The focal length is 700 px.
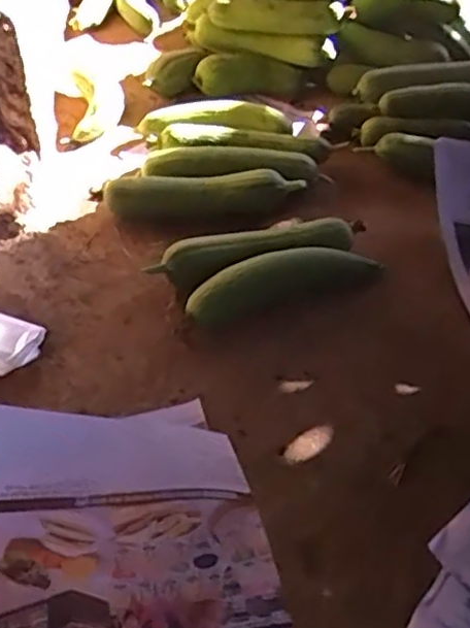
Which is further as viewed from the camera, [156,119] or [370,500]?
[156,119]

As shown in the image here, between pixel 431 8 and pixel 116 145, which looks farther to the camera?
pixel 431 8

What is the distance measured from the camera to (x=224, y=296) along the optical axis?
0.71 meters

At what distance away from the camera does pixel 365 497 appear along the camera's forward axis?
1.956 feet

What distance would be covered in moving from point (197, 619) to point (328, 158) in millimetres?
639

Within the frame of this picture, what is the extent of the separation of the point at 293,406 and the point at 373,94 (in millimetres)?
531

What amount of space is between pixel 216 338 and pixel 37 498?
0.878ft

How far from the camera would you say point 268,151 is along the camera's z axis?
0.87m

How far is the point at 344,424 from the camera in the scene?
0.64 m

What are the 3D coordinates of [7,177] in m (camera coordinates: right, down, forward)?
(-0.266, -0.160, 0.818)

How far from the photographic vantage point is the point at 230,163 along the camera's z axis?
2.815 ft

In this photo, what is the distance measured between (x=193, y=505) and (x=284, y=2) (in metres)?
0.76

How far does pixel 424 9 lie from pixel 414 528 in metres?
0.89

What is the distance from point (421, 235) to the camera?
0.82 metres

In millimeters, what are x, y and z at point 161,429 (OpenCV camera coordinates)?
(-59, 92, 564)

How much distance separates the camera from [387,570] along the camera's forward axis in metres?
0.55

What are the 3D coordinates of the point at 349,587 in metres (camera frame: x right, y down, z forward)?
(0.088, 0.209, 0.541)

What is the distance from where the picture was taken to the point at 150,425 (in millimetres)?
569

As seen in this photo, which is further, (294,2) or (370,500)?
(294,2)

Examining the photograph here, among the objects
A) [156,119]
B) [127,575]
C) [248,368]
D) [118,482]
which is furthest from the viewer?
[156,119]

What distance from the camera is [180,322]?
714 mm

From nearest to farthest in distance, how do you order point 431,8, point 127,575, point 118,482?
1. point 127,575
2. point 118,482
3. point 431,8

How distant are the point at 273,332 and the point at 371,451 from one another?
15.3 centimetres
